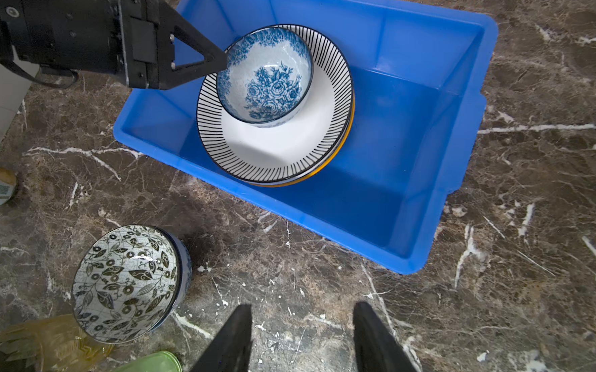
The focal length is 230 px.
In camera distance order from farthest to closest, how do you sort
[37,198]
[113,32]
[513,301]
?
1. [37,198]
2. [513,301]
3. [113,32]

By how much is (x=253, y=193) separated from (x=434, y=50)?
253 millimetres

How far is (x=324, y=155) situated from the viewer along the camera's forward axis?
0.821 feet

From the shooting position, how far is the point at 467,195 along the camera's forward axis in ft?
0.895

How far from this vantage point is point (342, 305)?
277mm

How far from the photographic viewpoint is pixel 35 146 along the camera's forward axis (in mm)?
434

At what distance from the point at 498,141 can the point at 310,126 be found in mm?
237

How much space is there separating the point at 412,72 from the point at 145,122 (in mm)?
354

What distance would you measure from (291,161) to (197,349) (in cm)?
26.5

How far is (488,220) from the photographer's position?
0.263 m

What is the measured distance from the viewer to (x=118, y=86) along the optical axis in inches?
16.68

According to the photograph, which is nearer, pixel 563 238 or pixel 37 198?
pixel 563 238

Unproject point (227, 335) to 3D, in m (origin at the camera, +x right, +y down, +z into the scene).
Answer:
(-0.023, 0.046, 0.075)

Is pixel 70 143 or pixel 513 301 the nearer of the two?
pixel 513 301

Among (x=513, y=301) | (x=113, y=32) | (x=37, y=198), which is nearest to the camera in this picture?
(x=113, y=32)

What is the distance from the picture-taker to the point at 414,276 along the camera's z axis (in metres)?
0.267

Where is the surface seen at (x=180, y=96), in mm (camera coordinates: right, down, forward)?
(-169, -120, 329)

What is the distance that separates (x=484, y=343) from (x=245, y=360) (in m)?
0.289

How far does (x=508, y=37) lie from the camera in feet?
0.988

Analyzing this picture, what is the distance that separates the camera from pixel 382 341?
7.0cm

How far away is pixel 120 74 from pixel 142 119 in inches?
4.34

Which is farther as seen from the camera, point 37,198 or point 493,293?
point 37,198

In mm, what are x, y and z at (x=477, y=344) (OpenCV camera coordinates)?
(197, 162, 242)
